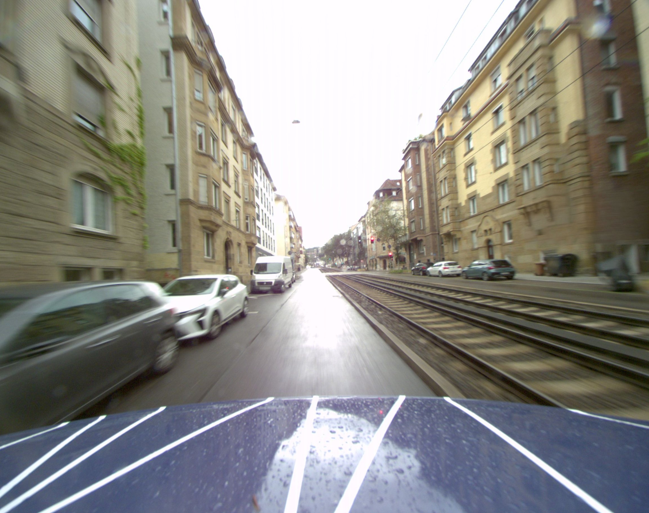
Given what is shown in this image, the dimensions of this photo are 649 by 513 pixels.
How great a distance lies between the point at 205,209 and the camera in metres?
15.5

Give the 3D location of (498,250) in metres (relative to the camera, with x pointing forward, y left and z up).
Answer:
(23.03, -15.19, 0.52)

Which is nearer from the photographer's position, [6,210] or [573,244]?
[6,210]

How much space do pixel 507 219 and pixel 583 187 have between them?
20.4 feet

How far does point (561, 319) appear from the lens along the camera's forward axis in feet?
22.8

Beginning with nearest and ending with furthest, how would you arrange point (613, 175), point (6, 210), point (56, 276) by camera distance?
point (6, 210) < point (56, 276) < point (613, 175)

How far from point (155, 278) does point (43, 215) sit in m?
8.07

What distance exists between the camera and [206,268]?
1591 cm

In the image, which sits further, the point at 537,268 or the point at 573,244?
the point at 537,268

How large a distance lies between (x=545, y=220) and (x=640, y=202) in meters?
4.27

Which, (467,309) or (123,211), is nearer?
(467,309)

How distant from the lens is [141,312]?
138 inches

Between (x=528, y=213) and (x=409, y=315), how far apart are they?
16966 mm

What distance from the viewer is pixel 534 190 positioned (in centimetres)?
1826

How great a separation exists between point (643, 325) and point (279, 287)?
13.8m

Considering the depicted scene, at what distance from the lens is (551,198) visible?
16.9 meters

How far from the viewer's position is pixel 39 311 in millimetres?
2325

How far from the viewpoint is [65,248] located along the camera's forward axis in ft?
22.6

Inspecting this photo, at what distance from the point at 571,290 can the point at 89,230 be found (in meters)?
19.0

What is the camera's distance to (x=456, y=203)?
2882cm

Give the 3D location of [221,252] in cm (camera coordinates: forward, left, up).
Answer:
(1872, 767, 27)

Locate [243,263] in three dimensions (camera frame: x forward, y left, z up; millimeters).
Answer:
(24172, 7800, -696)

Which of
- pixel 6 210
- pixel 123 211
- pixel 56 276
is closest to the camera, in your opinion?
pixel 6 210
